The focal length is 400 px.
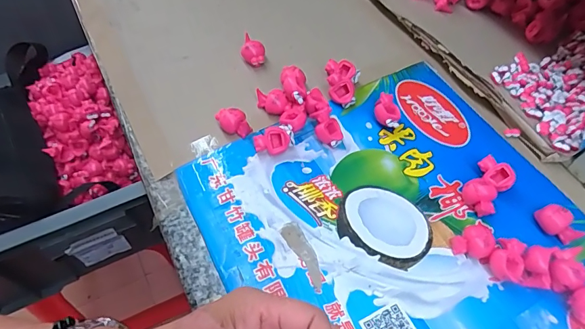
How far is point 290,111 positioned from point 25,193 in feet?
0.986

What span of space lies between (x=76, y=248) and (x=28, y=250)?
48 millimetres

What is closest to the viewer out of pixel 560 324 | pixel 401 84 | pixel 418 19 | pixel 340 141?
pixel 560 324

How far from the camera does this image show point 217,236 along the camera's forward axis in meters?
0.336

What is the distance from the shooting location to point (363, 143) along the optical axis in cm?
39.0

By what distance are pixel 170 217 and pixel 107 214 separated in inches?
5.87

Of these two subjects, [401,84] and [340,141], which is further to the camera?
[401,84]

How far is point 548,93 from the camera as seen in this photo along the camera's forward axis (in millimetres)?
397

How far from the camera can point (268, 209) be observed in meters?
0.347

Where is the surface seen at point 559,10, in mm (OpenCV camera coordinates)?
(302, -174, 454)

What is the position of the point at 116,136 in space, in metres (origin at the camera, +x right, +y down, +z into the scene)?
(-0.246, -0.039, 0.559)

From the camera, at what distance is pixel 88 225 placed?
455mm

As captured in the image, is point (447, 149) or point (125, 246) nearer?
point (447, 149)

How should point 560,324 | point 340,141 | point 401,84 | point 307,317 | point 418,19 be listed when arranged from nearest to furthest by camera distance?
point 307,317
point 560,324
point 340,141
point 401,84
point 418,19

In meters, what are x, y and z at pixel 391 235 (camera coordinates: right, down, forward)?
(0.083, 0.060, 0.337)

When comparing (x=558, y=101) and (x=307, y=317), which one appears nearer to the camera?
(x=307, y=317)

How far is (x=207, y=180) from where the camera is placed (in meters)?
0.363

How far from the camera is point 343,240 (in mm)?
334

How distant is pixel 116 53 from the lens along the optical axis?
1.491 feet

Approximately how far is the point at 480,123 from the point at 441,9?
0.160 m

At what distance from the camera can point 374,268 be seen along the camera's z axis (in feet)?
1.054

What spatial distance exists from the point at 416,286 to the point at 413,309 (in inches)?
0.73

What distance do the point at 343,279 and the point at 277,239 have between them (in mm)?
63
